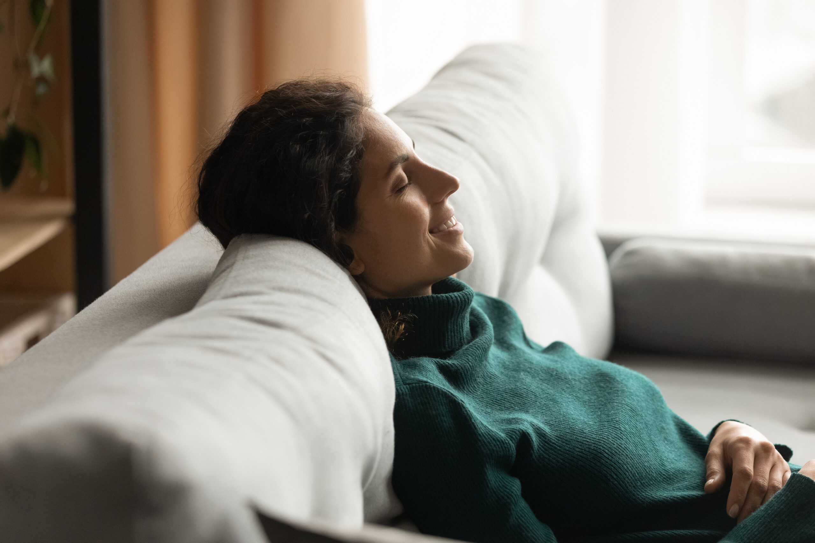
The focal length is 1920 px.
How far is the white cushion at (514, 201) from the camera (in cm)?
223.5
